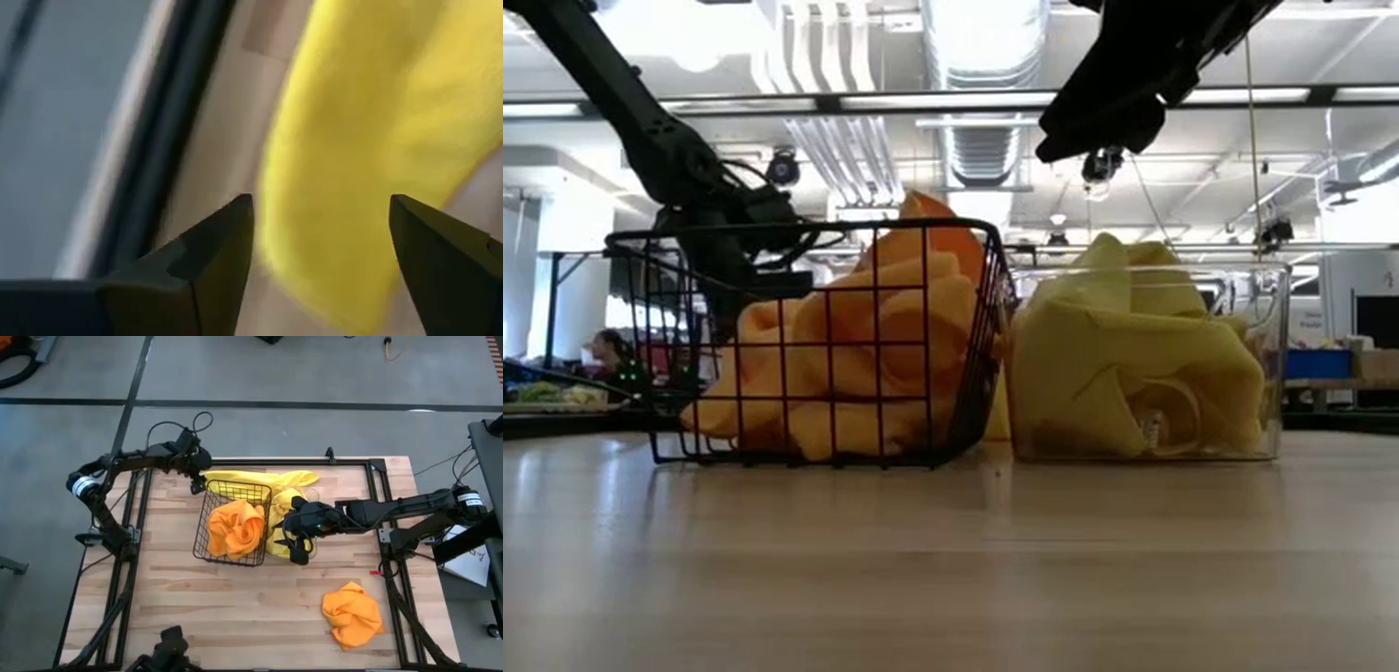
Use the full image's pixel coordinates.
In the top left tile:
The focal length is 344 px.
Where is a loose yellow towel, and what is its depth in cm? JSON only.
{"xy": [415, 92], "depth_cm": 13.4}
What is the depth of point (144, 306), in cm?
4.3
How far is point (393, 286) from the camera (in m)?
0.132
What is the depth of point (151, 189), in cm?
14.0
